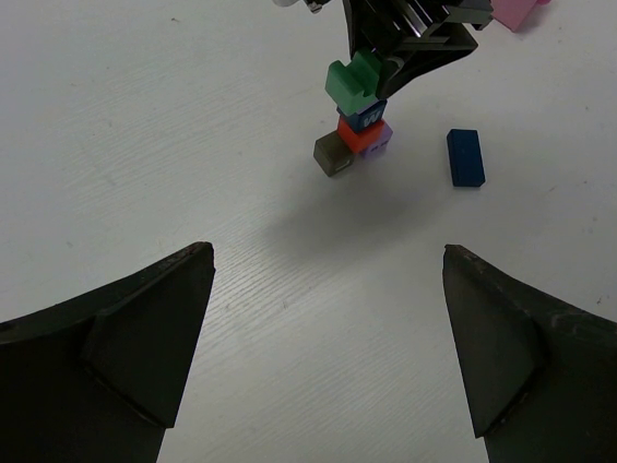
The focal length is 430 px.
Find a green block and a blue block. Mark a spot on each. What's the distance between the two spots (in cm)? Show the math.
Green block: at (353, 83), depth ≈ 30.6 cm
Blue block: at (462, 141), depth ≈ 44.1 cm
Gap across the image ≈ 11.8 cm
Depth gap = 44.1 - 30.6 = 13.5 cm
Distance = √(gap across the image² + depth gap²) = √(11.8² + 13.5²) = 17.9 cm
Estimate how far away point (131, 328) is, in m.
0.09
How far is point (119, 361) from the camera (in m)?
0.09
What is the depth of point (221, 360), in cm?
34.8
